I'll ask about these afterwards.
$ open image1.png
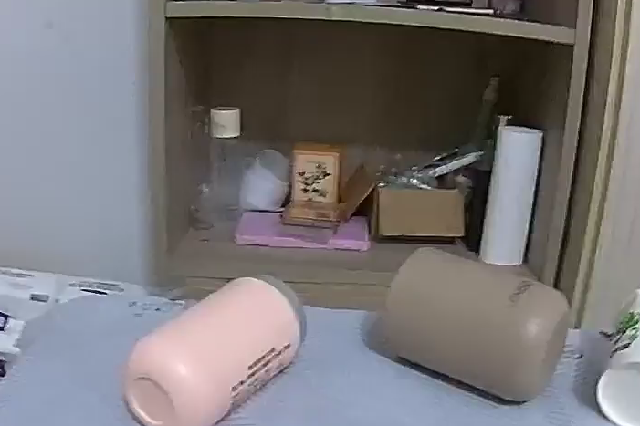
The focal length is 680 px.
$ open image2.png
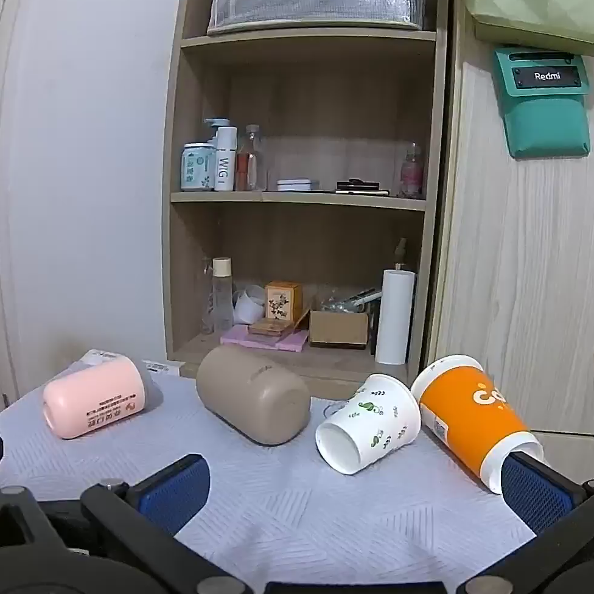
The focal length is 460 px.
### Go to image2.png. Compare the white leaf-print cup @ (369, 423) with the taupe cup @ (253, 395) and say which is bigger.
the taupe cup

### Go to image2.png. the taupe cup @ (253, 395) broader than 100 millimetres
no

